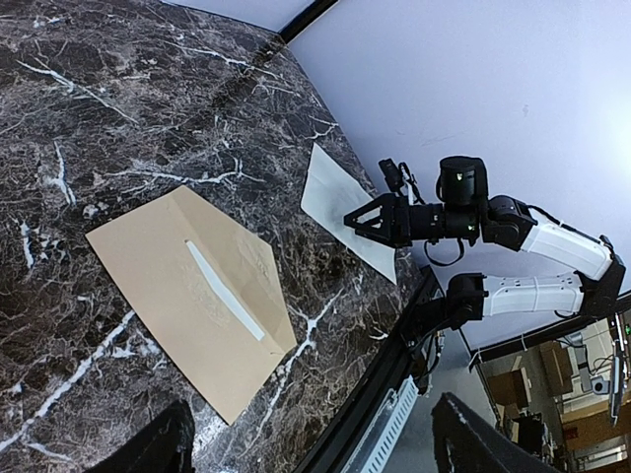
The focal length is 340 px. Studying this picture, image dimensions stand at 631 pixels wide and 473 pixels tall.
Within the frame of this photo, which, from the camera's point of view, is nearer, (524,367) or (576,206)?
(576,206)

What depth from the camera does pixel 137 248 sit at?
0.942 feet

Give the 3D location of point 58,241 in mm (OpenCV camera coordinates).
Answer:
(-210, 4, 233)

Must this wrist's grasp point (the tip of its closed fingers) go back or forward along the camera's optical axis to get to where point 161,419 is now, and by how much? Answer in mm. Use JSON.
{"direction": "back", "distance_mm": 17}

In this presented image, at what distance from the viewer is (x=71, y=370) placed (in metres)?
0.202

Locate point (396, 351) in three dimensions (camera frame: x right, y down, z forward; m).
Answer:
(0.154, 0.195, 0.546)

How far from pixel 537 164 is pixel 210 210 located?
2.222 feet

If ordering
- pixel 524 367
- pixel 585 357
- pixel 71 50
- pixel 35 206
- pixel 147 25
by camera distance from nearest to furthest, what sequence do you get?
pixel 35 206
pixel 71 50
pixel 147 25
pixel 585 357
pixel 524 367

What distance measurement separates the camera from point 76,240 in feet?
0.807

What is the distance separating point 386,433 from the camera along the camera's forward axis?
0.433 m

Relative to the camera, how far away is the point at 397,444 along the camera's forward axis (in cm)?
44.1

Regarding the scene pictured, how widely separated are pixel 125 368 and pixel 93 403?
0.043 meters

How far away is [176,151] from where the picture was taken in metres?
0.372

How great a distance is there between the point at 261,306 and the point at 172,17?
1.644 ft

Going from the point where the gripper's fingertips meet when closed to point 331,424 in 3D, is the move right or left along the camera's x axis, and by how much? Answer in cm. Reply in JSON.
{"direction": "right", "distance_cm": 2.8}

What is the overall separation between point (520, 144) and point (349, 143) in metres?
0.419

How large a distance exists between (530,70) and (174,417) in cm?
82.2

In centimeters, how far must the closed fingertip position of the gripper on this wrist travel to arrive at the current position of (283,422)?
27.5

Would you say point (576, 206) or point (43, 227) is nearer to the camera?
point (43, 227)

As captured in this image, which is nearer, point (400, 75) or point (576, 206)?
point (576, 206)

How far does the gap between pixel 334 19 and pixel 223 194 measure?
65.0 cm

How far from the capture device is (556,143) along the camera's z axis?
1.895 feet

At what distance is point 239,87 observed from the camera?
0.523 m

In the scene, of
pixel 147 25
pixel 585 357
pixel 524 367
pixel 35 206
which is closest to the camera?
pixel 35 206

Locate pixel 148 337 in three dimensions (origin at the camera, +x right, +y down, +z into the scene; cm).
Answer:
(-13.8, 8.7, 26.4)

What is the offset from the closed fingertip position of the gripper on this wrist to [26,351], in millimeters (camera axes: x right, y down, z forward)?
(-210, 30, 88)

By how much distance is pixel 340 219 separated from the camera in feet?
1.914
